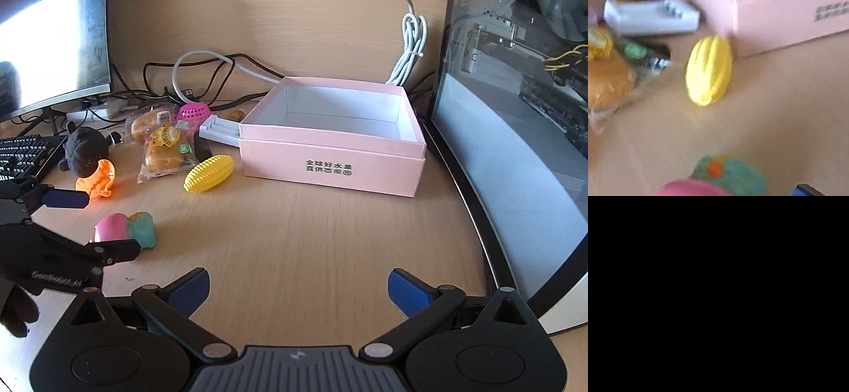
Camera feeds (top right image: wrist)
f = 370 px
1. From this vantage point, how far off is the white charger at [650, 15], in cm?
around 32.7 cm
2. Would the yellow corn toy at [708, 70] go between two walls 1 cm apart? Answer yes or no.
no
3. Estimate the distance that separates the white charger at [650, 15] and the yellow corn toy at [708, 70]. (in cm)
around 11.5 cm
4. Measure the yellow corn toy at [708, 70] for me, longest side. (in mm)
around 49 mm
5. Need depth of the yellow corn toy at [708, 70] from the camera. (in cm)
around 23.9 cm
